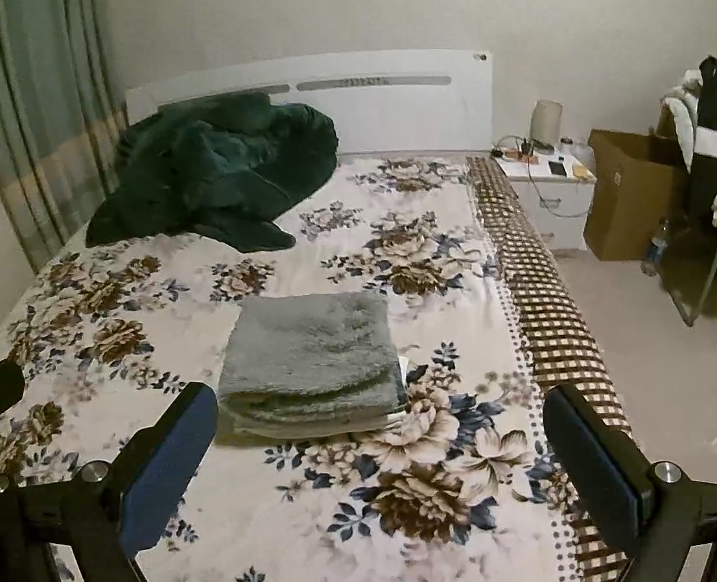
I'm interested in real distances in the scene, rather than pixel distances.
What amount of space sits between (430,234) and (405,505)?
36.57 inches

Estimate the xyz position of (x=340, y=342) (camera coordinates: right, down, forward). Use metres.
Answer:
(-0.034, 0.097, 0.753)

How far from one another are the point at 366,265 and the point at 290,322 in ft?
1.639

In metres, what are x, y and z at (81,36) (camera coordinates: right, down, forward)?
(-1.534, -1.337, 1.455)

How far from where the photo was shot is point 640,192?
1.707m

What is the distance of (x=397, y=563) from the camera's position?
589 mm

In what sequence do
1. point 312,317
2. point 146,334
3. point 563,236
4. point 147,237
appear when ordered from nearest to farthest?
point 312,317 → point 146,334 → point 147,237 → point 563,236

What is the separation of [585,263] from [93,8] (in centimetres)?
321.2

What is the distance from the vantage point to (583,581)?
495 millimetres

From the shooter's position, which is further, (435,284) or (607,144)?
(607,144)

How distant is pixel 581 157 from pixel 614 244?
53.3 cm

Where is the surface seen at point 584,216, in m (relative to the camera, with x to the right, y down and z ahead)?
(1.210, -0.394, 1.896)

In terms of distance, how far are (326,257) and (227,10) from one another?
58.98 inches

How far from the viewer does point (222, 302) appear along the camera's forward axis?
114.6cm

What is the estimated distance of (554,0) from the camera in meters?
1.492

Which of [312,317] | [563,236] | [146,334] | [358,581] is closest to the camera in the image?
[358,581]

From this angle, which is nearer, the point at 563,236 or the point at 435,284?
the point at 435,284

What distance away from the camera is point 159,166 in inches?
57.08

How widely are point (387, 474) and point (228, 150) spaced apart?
1338 millimetres

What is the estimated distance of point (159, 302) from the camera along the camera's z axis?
115.4cm

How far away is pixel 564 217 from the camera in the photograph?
1908 millimetres

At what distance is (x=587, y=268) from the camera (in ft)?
6.600

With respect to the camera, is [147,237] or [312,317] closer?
[312,317]
